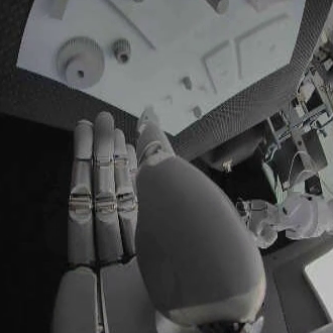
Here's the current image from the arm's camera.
**Question:** Compute the depth of the gear @ column 78, row 59 in camera coordinates.
**Answer:** I'd estimate 5.0 inches.

**Question:** Which is closest to the camera between the spot at pixel column 181, row 59 and the spot at pixel column 258, row 128?
**Answer:** The spot at pixel column 181, row 59 is closer.

**Question:** The gear @ column 78, row 59 and the spot at pixel column 248, row 68: distance?
**Answer:** I'd say 12.4 inches.

**Question:** Find the depth of the spot at pixel column 218, row 24.
**Answer:** Its depth is about 5.5 inches.

**Question:** What depth would a depth sensor at the camera report for the spot at pixel column 228, row 48?
**Answer:** The camera is 7.1 inches from the spot at pixel column 228, row 48.

**Question:** Of the spot at pixel column 113, row 59 and the spot at pixel column 248, row 68, which lies nearer to the camera?
**Answer:** The spot at pixel column 113, row 59 sits closer.

**Question:** Can you estimate how far the spot at pixel column 218, row 24 is from the spot at pixel column 228, row 48?
**Answer:** Looks like 2.0 inches.

